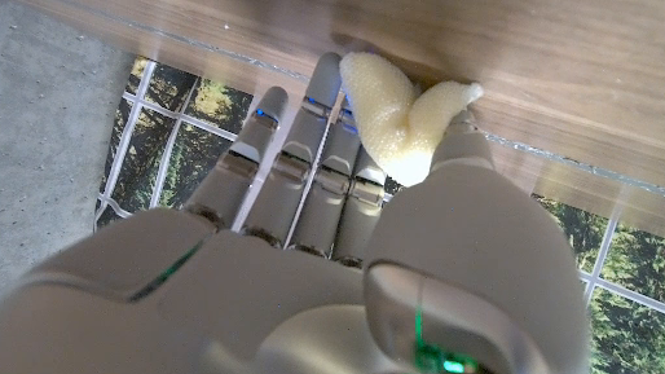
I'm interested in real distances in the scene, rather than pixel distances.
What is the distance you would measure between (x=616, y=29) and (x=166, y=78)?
681 mm

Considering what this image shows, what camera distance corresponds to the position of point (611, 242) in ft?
1.27

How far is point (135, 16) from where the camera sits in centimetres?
24.2

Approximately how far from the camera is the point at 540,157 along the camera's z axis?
0.20m

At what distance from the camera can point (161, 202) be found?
22.43 inches

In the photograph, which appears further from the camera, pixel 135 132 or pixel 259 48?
pixel 135 132

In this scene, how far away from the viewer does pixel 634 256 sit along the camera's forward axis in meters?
0.38

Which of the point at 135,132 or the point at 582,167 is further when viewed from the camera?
the point at 135,132

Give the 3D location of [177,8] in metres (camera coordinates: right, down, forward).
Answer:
(-0.092, -0.099, 0.176)

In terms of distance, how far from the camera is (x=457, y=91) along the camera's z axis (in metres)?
0.11

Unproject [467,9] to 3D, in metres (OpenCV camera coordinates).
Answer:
(0.037, -0.045, 0.075)

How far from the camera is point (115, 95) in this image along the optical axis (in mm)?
626

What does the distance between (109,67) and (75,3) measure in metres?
0.38

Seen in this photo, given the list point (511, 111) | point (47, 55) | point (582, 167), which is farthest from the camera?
point (47, 55)

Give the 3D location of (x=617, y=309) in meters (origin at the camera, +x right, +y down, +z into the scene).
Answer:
(0.403, 0.160, 0.385)

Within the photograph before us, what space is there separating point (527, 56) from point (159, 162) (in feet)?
2.02

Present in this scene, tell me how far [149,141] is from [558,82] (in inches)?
26.75

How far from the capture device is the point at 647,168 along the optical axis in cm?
13.9

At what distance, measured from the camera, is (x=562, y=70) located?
0.281 feet

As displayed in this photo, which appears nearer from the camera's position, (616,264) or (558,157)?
(558,157)

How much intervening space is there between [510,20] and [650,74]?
40 millimetres

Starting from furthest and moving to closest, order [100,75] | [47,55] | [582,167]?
[100,75]
[47,55]
[582,167]

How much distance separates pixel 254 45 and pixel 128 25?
7.56 inches
